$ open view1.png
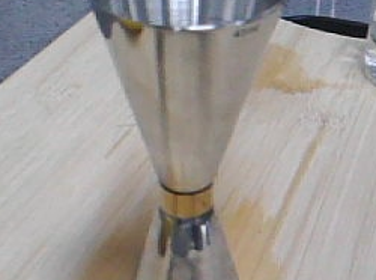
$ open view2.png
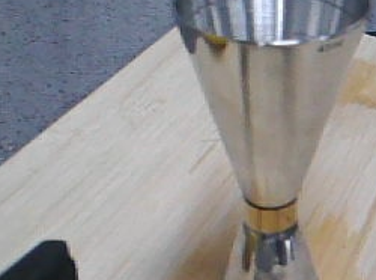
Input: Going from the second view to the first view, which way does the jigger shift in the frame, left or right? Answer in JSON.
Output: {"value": "left"}
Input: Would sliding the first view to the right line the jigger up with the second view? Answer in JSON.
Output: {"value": "yes"}
